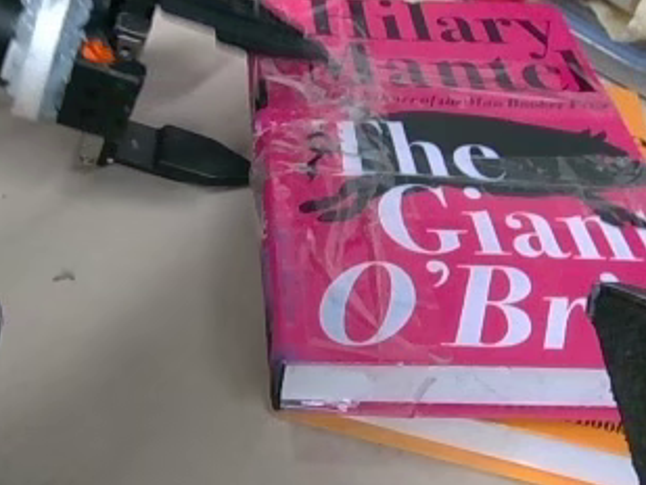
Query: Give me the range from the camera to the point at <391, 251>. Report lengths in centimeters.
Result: 29.3 centimeters
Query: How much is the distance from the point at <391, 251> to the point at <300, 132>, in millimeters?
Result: 71 millimeters
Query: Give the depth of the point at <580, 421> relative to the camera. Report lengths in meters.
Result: 0.299 meters
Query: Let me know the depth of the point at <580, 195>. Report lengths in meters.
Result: 0.330 meters
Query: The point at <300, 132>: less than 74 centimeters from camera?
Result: Yes
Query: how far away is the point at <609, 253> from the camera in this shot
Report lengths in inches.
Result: 12.1 inches
